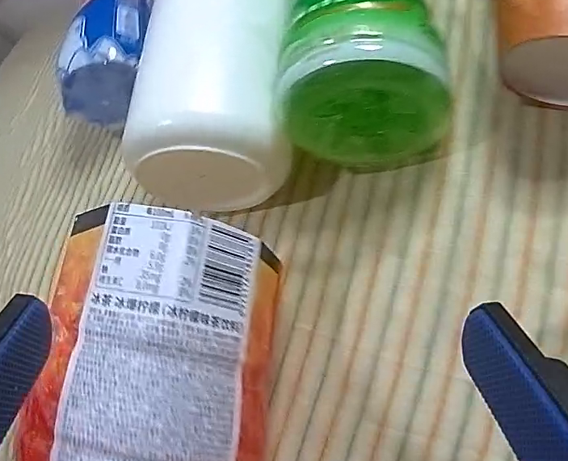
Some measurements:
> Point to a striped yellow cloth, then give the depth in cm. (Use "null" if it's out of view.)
531,278, 15.7 centimeters
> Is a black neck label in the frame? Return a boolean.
false
